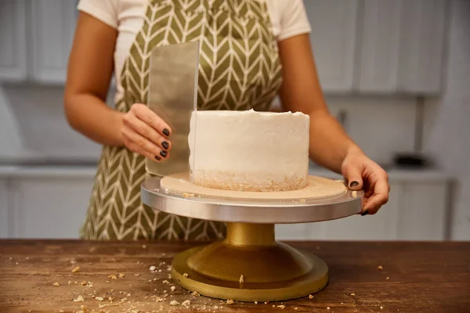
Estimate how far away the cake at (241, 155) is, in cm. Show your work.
Opposite edges: (189, 146), (309, 146)
Actual span ≈ 19.8 cm
Span in pixels = 309 − 189 = 120 px
Focal length ≈ 470 px
Distance = focal length × actual span / span in pixels = 470 × 19.8 / 120 = 77.5 cm
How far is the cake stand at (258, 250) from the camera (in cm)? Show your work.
Opposite edges: (140, 192), (363, 206)
Actual span ≈ 36.9 cm
Span in pixels = √((363 − 140)² + (206 − 192)²) = 223 px
Distance = focal length × actual span / span in pixels = 470 × 36.9 / 223 = 77.8 cm
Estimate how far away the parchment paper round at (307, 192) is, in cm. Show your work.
Opposite edges: (160, 186), (347, 188)
Actual span ≈ 30.6 cm
Span in pixels = √((347 − 160)² + (188 − 186)²) = 187 px
Distance = focal length × actual span / span in pixels = 470 × 30.6 / 187 = 76.9 cm
